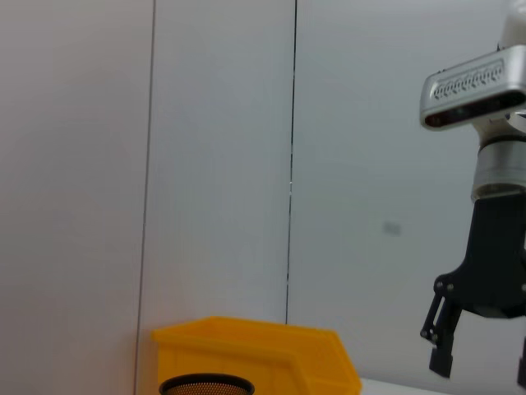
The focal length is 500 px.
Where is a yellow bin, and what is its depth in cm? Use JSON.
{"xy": [288, 360], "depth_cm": 51.5}
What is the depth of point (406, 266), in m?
0.881
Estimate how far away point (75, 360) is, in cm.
54.6
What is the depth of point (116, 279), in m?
0.597
